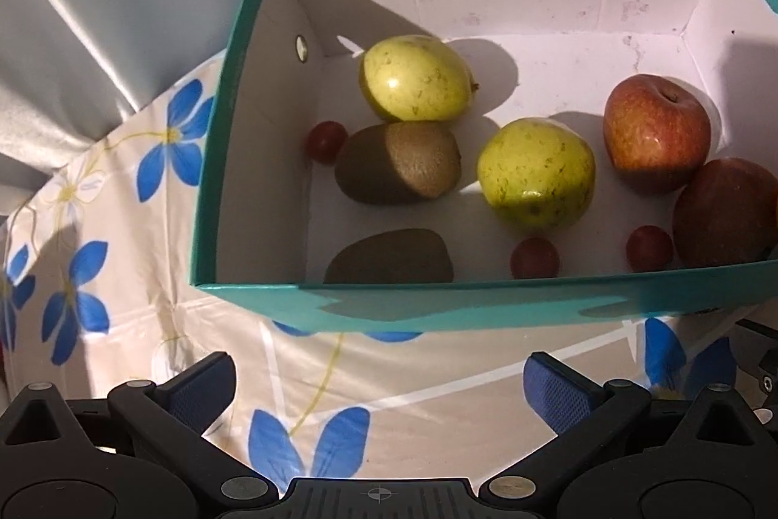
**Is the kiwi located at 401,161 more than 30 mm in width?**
yes

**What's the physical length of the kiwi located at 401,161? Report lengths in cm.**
approx. 6.9 cm

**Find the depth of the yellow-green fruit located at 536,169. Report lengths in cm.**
approx. 19.4 cm

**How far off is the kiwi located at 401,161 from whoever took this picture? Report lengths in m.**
approx. 0.234 m

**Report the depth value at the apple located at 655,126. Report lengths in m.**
approx. 0.190 m

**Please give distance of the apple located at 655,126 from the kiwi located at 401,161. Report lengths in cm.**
approx. 13.4 cm

